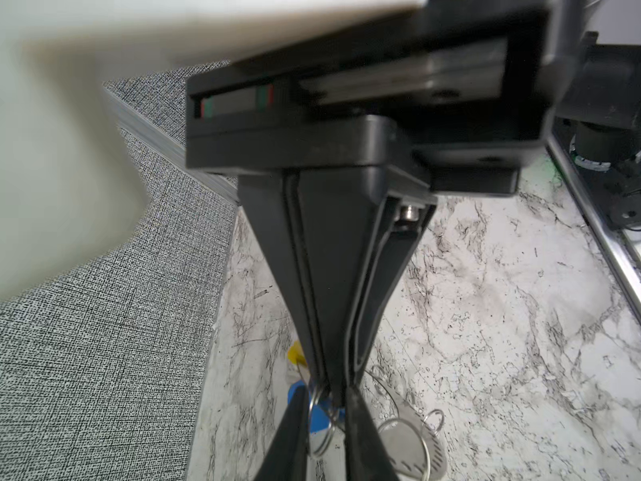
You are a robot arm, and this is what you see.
Along the viewing direction, how far away is the pale key at (412,445)?
(1) 36.5 inches (2) 12.8 inches (3) 61.5 inches (4) 21.6 inches
2

Does the gap between the lens and the spot at (70,316) exceed 9 inches?
(1) No (2) Yes
2

How far into the scene is the spot at (289,169), counting from the camera?
(1) 2.7 inches (2) 1.8 inches (3) 4.2 inches (4) 6.6 inches
1

Which one is deeper in the image, the spot at (205,407) or the spot at (592,224)?
(1) the spot at (592,224) (2) the spot at (205,407)
2

